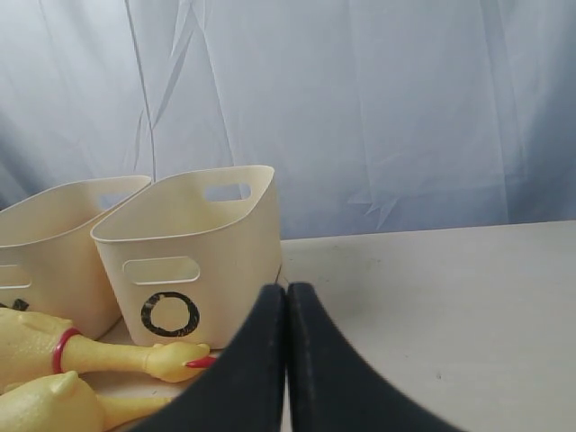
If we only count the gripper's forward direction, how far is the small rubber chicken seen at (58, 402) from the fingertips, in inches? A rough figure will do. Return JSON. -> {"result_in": 7}
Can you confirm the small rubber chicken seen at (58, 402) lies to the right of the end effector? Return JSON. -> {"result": false}
